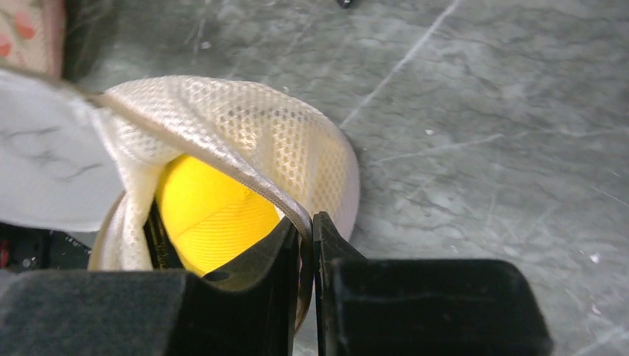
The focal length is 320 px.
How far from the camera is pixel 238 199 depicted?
184 mm

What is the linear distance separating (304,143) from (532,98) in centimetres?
15.4

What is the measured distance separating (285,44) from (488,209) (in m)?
0.196

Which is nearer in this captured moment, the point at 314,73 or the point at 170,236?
the point at 170,236

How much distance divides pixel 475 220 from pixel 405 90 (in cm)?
10.5

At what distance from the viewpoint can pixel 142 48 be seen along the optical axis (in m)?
0.301

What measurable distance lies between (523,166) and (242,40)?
0.233 meters

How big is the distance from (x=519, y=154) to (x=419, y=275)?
22.0 centimetres

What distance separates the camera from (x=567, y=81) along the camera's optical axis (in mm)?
200

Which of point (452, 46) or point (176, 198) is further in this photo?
point (452, 46)

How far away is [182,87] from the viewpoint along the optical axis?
16.9 cm

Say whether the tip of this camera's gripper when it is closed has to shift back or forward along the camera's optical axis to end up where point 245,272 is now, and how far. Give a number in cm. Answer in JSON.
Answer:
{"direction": "back", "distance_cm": 7.1}

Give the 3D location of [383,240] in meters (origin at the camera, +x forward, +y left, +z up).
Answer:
(0.252, -0.050, -0.050)

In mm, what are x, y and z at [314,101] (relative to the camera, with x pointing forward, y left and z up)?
(254, 4, 59)

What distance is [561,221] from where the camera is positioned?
0.211 metres

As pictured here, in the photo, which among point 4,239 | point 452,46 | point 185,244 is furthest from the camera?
point 4,239

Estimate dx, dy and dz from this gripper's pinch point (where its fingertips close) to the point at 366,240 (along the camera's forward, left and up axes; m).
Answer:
(0.107, -0.043, -0.032)

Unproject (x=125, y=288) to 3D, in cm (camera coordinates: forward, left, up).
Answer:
(3.3, 2.0, -1.2)

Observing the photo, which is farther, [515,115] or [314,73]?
[314,73]

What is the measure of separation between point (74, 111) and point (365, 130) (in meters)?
0.187

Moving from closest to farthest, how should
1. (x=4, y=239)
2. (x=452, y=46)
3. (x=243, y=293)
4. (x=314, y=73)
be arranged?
(x=243, y=293) → (x=452, y=46) → (x=314, y=73) → (x=4, y=239)

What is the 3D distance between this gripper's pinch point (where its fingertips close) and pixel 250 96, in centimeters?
7.4

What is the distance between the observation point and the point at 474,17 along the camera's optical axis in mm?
211

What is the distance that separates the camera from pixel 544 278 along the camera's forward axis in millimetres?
219

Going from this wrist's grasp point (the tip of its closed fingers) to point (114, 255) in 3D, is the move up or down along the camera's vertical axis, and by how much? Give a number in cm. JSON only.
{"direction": "down", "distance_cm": 3.0}

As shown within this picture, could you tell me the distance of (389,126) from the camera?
0.782 feet

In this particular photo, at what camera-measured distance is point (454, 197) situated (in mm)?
231
